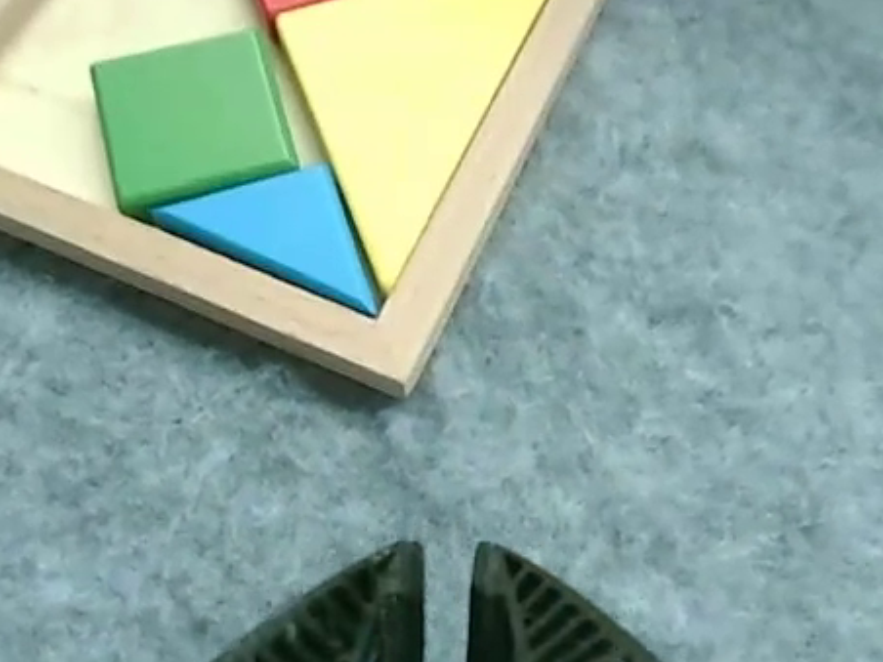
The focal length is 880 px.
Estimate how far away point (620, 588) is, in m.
0.154
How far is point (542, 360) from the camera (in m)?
0.168
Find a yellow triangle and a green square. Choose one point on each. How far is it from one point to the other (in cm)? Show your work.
Yellow triangle: pixel (401, 63), depth ≈ 17.9 cm
Green square: pixel (192, 116), depth ≈ 17.1 cm
Gap across the image ≈ 4.2 cm
Depth gap = 17.9 - 17.1 = 0.8 cm
Distance = sqrt(gap across the image^2 + depth gap^2) = sqrt(4.2^2 + 0.8^2) = 4.3 cm
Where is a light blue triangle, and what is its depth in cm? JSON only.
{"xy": [284, 225], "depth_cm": 16.5}
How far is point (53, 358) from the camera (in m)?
0.165
